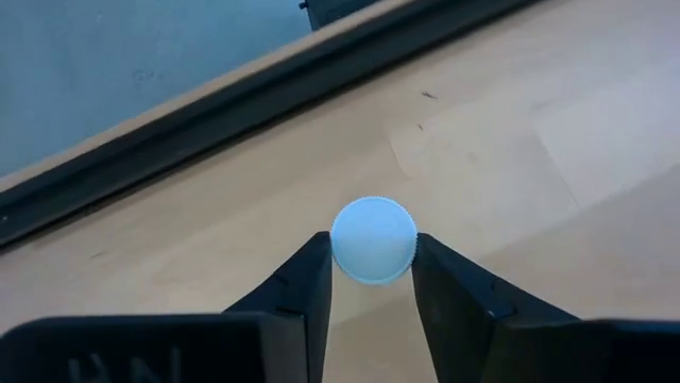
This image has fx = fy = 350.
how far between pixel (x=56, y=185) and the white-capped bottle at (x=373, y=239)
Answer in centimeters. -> 15.2
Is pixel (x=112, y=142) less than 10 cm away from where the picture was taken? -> no
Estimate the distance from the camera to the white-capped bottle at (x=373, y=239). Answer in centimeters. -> 10.3
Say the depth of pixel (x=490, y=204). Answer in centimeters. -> 16.3
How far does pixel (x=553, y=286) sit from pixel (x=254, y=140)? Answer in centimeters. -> 15.8
